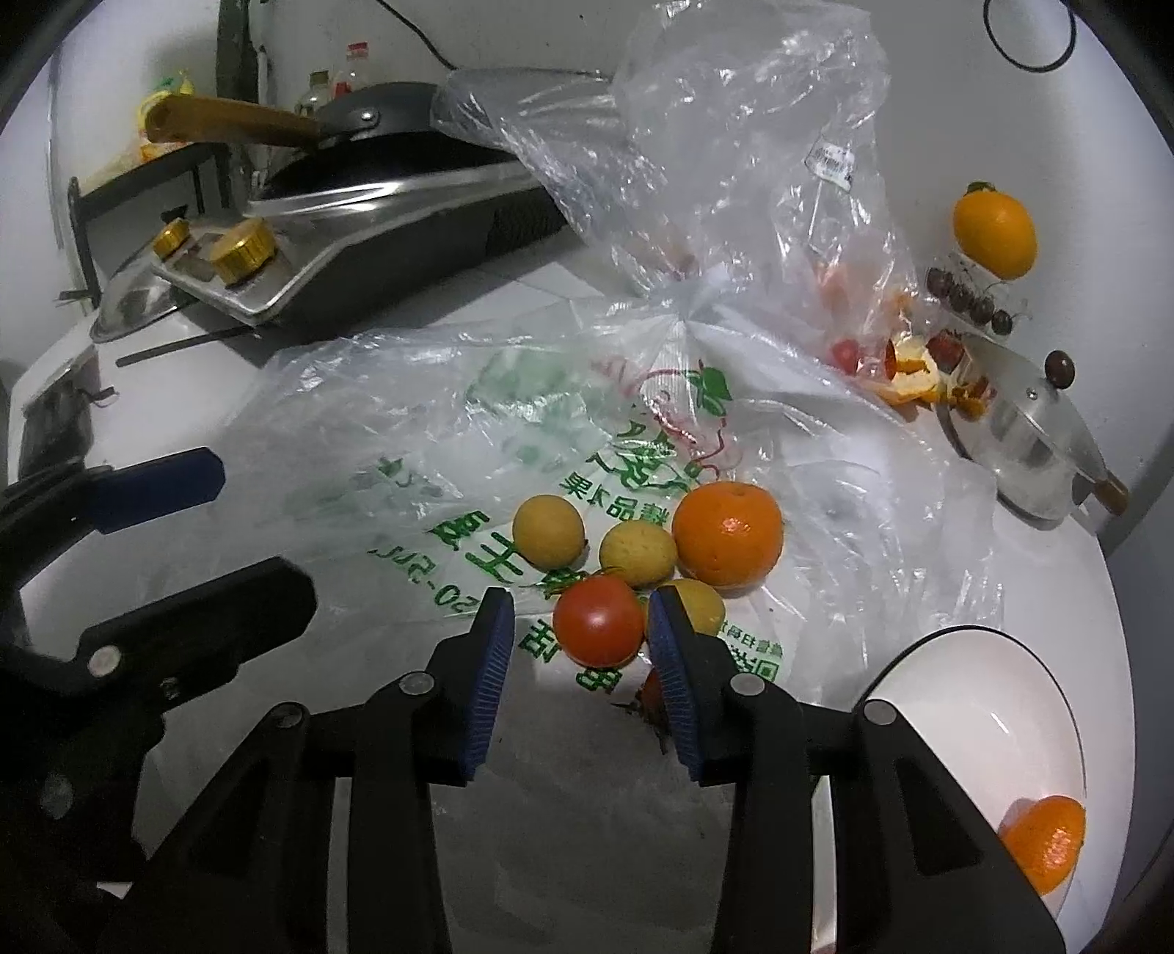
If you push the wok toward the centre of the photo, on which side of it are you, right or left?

left

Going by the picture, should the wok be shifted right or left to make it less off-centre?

right

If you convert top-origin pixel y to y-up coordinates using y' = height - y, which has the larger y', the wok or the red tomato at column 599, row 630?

the wok

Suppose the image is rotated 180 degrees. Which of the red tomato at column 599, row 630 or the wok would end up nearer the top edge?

the red tomato

